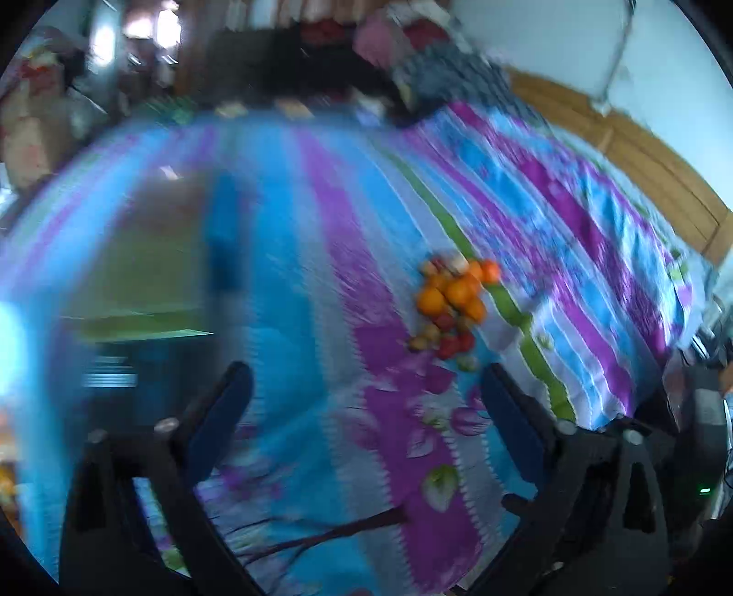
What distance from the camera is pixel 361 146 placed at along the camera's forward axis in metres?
0.812

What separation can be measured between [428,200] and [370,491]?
592 mm

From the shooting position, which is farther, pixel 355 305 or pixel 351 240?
pixel 351 240

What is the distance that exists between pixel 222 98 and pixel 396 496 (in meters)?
1.978

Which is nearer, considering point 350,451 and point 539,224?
point 350,451

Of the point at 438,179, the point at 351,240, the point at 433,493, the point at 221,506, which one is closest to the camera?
the point at 221,506

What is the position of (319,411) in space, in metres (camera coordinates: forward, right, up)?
(0.260, -0.042, -0.119)

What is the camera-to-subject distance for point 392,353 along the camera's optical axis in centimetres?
33.0

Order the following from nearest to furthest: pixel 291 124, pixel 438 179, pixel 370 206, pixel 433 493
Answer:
pixel 433 493 → pixel 370 206 → pixel 438 179 → pixel 291 124

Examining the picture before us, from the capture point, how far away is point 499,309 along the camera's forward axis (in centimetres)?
41.7

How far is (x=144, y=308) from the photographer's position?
0.166 meters

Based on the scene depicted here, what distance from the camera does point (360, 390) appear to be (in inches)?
11.28

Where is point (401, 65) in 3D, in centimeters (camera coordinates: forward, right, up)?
(101.2, 18.6, 107.4)

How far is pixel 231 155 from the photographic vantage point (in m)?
0.617

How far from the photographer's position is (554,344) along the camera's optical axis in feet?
1.266

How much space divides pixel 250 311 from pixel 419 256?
11.46 inches

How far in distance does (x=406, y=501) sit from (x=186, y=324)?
242 mm

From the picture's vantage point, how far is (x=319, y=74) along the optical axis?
1.146 m

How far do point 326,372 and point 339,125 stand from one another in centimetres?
98.6

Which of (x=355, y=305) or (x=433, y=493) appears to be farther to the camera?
(x=355, y=305)

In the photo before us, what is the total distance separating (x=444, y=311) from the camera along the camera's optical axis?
372 millimetres

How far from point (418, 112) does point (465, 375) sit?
41.40 inches

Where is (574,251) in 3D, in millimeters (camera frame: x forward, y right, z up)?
(561, 540, 100)
